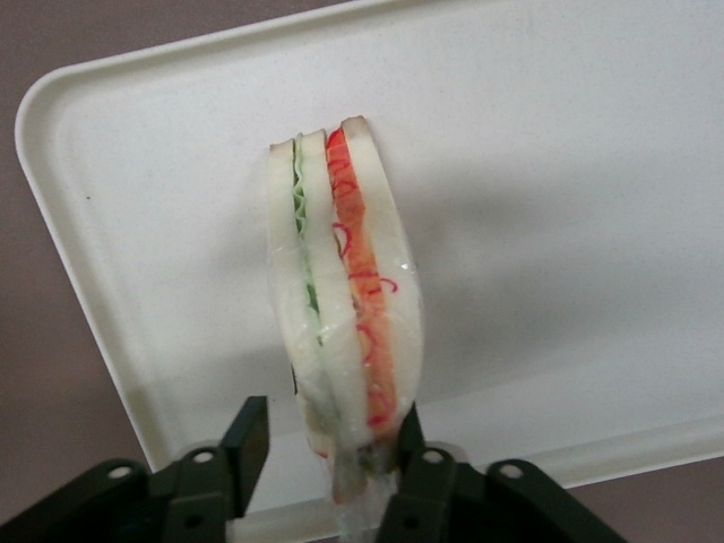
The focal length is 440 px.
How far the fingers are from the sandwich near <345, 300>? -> 5.6 cm.
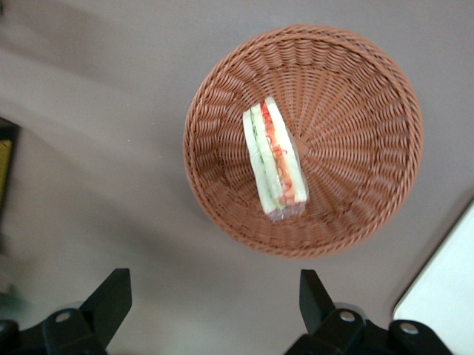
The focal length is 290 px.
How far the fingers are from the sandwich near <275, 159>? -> 18.5 cm.
